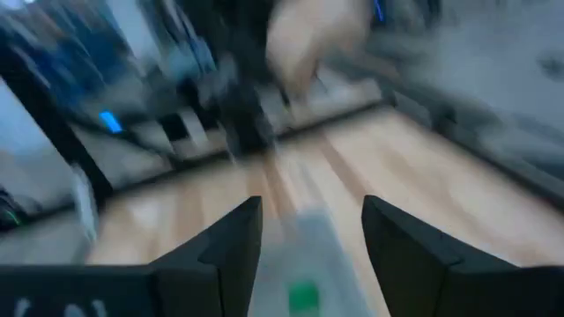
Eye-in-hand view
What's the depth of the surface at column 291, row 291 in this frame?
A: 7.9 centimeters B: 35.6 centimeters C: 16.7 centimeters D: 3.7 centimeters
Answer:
B: 35.6 centimeters
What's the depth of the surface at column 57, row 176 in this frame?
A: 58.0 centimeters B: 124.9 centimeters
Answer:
A: 58.0 centimeters
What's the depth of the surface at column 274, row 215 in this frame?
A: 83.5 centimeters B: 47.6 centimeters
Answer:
B: 47.6 centimeters
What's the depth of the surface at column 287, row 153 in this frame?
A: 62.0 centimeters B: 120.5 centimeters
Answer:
A: 62.0 centimeters
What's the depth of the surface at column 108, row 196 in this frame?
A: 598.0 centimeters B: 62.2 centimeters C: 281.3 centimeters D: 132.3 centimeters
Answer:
B: 62.2 centimeters
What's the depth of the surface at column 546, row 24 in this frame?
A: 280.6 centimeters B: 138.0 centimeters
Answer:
A: 280.6 centimeters
